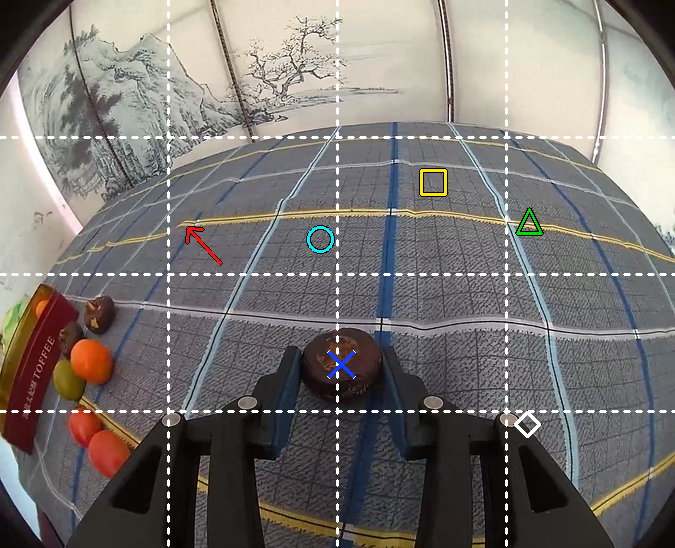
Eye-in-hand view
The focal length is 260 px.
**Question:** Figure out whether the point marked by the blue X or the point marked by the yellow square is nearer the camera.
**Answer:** The point marked by the blue X

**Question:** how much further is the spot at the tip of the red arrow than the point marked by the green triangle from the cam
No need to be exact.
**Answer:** Around 8 cm

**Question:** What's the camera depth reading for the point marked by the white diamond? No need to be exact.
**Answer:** Around 9 cm

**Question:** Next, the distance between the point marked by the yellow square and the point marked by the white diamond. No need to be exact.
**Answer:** Around 23 cm

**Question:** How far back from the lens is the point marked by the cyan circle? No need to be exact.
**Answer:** Around 20 cm

